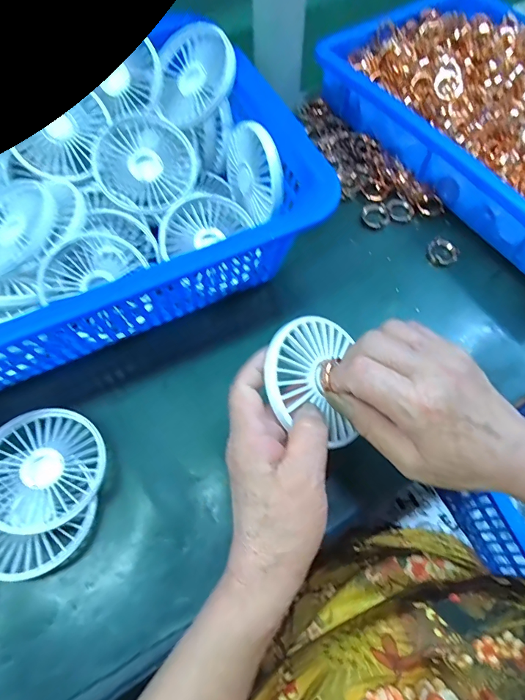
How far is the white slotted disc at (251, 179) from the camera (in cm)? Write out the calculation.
Opposite edges: (240, 122), (266, 222)
Actual size ~ 9.0 cm
Size in the image = sqrt((266 - 240)**2 + (222 - 122)**2) = 103 px
Focal length ~ 410 px
Distance = focal length * actual size / size in the image = 410 * 9.0 / 103 = 35.8 cm
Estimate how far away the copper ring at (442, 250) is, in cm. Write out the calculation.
Opposite edges: (426, 252), (459, 252)
Actual size ~ 3.2 cm
Size in the image = 459 - 426 = 33 px
Distance = focal length * actual size / size in the image = 410 * 3.2 / 33 = 39.8 cm
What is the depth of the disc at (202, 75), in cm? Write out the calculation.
Opposite edges: (197, 21), (197, 125)
Actual size ~ 9.3 cm
Size in the image = 125 - 21 = 104 px
Distance = focal length * actual size / size in the image = 410 * 9.3 / 104 = 36.7 cm
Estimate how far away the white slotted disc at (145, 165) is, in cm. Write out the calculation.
Opposite edges: (92, 165), (199, 165)
Actual size ~ 9.7 cm
Size in the image = 199 - 92 = 107 px
Distance = focal length * actual size / size in the image = 410 * 9.7 / 107 = 37.2 cm
